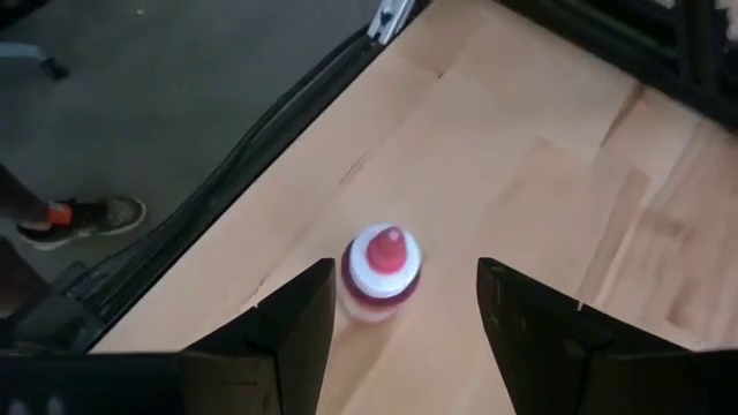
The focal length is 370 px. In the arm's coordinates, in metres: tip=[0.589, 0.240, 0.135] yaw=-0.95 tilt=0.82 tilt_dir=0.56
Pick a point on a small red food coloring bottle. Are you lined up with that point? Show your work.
Small red food coloring bottle: at (381, 268)
Going straight down, the gripper lands at: (394, 302)
Offset right in the picture: about -0.007 m
Offset up in the picture: about 0.009 m
Picture right, in the arm's axes = (cos(yaw), sin(yaw)) = (cos(-0.95), sin(-0.95)) = (0.582, -0.813)
Picture up, in the arm's axes = (-sin(yaw), cos(yaw)) = (0.813, 0.582)
Move = offset right * picture right + offset up * picture up = -0.007 * (0.582, -0.813) + 0.009 * (0.813, 0.582) = (0.003, 0.011) m
Goal = tip + move = (0.589, 0.240) + (0.003, 0.011) = (0.592, 0.251) m
Distance to move = sqrt(0.003^2 + 0.011^2) = 0.011 m
Lined up (within 0.02 m)? 0.011 < 0.02, so yes
